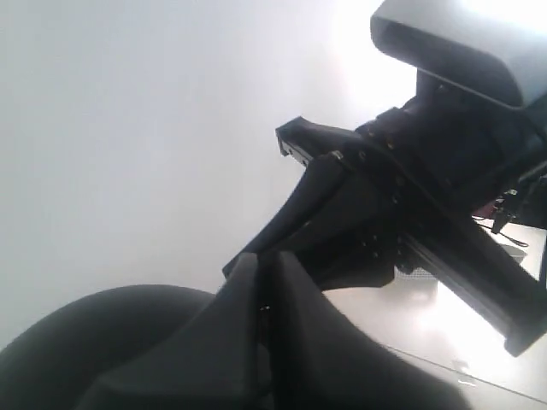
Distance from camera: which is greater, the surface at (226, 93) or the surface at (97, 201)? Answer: The surface at (226, 93).
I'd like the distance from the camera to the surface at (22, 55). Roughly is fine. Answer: 478 mm.
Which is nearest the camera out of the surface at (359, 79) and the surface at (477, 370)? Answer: The surface at (477, 370).
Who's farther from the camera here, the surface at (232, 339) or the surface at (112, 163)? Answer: The surface at (112, 163).
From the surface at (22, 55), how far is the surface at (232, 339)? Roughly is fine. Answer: 520 mm.
